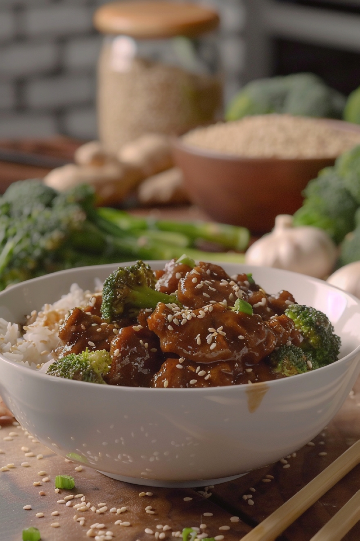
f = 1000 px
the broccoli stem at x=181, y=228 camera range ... 749 mm
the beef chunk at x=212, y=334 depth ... 414 mm
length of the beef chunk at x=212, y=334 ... 54 mm
